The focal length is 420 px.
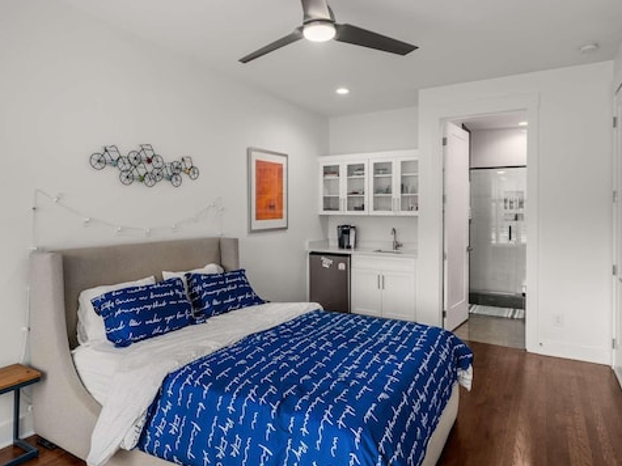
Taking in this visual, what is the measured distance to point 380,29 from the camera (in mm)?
3092

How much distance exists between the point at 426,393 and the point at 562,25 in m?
2.75

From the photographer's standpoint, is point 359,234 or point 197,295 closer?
point 197,295

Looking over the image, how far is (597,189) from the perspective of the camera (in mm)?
3806

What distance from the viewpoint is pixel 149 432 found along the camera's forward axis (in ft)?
6.76

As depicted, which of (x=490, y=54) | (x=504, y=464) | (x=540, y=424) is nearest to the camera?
(x=504, y=464)

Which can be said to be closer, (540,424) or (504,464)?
(504,464)

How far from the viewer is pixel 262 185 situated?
4.60 m

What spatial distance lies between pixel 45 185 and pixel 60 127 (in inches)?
15.8

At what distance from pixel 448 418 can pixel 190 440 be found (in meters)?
1.54

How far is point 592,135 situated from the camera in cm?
380

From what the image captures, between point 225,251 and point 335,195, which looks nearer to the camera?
point 225,251

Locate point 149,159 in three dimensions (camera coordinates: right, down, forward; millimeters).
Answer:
(-1285, -591, 3356)

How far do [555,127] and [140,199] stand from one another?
376 centimetres

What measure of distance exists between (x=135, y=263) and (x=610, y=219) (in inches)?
158

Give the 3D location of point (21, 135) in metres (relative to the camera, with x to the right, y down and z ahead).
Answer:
(-1.77, -0.60, 2.57)

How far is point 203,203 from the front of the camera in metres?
3.88

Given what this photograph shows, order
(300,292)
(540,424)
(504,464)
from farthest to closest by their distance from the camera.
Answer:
(300,292) > (540,424) > (504,464)

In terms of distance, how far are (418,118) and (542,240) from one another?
1.96 meters

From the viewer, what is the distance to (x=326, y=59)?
3695 millimetres

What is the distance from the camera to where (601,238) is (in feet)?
12.5

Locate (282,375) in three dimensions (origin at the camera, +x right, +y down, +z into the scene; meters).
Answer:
(-0.14, 0.68, 2.03)

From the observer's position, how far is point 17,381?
7.62 ft
